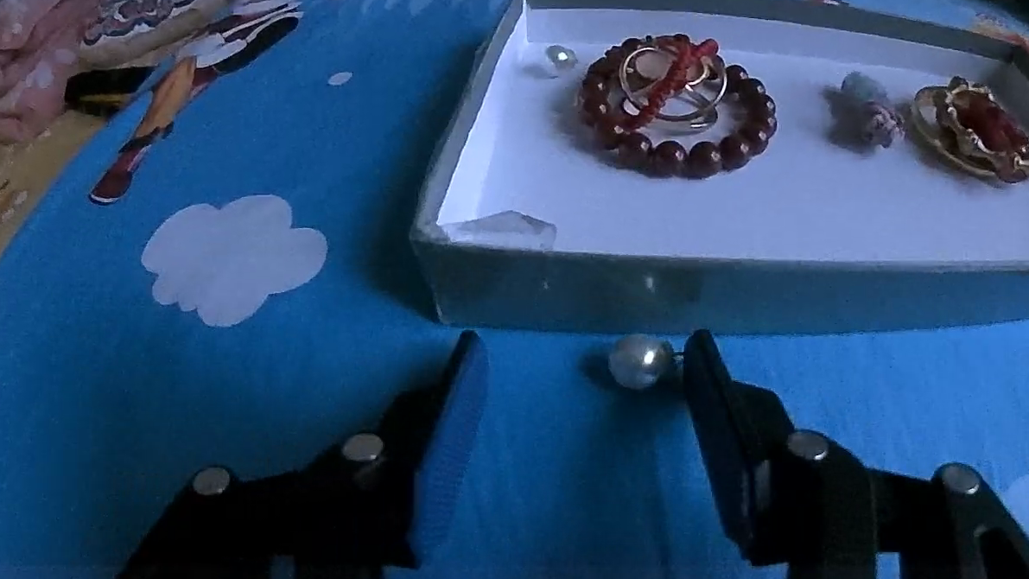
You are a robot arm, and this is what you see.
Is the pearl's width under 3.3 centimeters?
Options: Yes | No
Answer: Yes
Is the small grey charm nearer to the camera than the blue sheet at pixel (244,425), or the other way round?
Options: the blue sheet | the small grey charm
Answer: the blue sheet
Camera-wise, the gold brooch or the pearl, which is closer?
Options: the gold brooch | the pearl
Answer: the pearl
